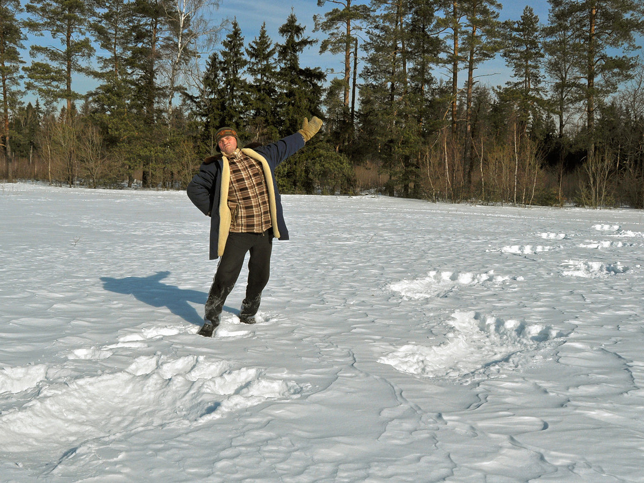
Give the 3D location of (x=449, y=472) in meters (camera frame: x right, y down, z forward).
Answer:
(0.57, 1.03, 2.30)

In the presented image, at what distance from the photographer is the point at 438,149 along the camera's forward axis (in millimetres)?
29351

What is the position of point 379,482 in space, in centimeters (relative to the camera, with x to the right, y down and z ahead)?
(25, 104, 220)

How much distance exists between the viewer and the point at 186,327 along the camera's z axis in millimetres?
4480

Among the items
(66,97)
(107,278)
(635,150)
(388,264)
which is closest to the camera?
(107,278)

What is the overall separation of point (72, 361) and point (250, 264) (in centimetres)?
161

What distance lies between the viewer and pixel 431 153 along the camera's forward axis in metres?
28.5

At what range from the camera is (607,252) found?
9.34 meters

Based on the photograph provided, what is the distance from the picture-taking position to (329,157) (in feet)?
111

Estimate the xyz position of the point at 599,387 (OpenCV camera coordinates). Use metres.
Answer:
(1.79, 0.94, 3.36)

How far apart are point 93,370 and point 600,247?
9.75 metres

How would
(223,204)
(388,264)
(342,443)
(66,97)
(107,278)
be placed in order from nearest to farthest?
1. (342,443)
2. (223,204)
3. (107,278)
4. (388,264)
5. (66,97)

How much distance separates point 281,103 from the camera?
1378 inches

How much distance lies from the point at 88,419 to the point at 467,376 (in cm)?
245

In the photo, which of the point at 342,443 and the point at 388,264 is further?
the point at 388,264

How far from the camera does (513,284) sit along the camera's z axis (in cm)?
655

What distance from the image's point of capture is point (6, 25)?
1391 inches

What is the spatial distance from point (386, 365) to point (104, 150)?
36.0 meters

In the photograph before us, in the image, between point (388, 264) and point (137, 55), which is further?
point (137, 55)

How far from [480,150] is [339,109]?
1065 centimetres

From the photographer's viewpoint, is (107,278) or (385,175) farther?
(385,175)

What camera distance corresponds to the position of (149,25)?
35.9 meters

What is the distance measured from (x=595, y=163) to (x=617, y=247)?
59.6 feet
